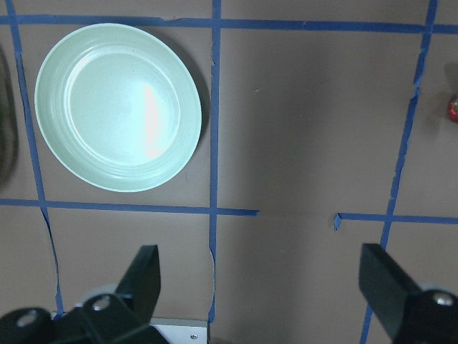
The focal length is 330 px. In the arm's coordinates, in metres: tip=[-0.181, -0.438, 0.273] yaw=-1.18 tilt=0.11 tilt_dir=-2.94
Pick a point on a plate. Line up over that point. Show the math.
Plate: pixel (118, 109)
Where the gripper would land: (252, 134)
Offset right in the picture ≈ -0.163 m
Offset up in the picture ≈ 0.034 m
Picture right, in the arm's axes = (cos(yaw), sin(yaw)) = (cos(-1.18), sin(-1.18)) = (0.381, -0.925)
Picture up, in the arm's axes = (-sin(yaw), cos(yaw)) = (0.925, 0.381)
Move = offset right × picture right + offset up × picture up = -0.163 × (0.381, -0.925) + 0.034 × (0.925, 0.381) = (-0.031, 0.164) m
Target = tip + move = (-0.181, -0.438) + (-0.031, 0.164) = (-0.212, -0.274) m
Distance to move = √((-0.031)² + 0.164²) = 0.167 m
Lined up already (within 0.02 m)? 0.167 ≥ 0.02, so no
